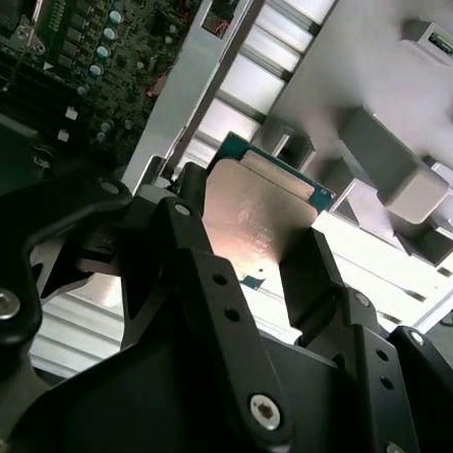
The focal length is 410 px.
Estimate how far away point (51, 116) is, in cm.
32.8
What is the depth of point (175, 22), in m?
0.291
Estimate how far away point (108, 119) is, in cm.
33.0
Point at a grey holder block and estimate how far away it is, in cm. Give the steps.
Pixel: (411, 190)
Edge pixels: (374, 183), (406, 148)
Size in pixels = sqrt((406 - 374)^2 + (183 - 148)^2) = 47 px
Actual size ≈ 2.8 cm
Depth = focal length * actual size / size in pixels = 410 * 2.8 / 47 = 24.4 cm
